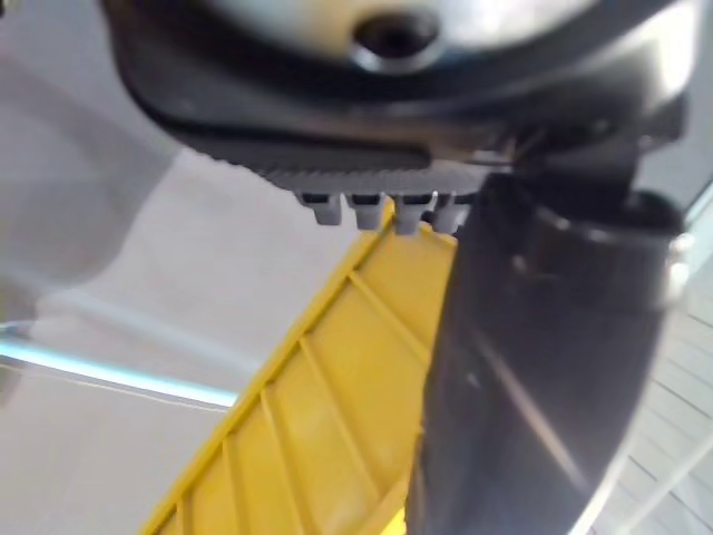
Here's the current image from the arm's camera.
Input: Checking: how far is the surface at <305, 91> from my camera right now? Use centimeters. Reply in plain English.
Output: About 4.5 cm.
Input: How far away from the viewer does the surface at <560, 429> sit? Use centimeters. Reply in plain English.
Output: Maybe 5.1 cm.
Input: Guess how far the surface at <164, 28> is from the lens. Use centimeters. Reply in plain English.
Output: Approximately 4.2 cm.
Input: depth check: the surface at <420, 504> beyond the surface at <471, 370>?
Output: yes
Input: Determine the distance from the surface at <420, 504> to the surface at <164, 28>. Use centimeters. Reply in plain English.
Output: Just about 9.4 cm.
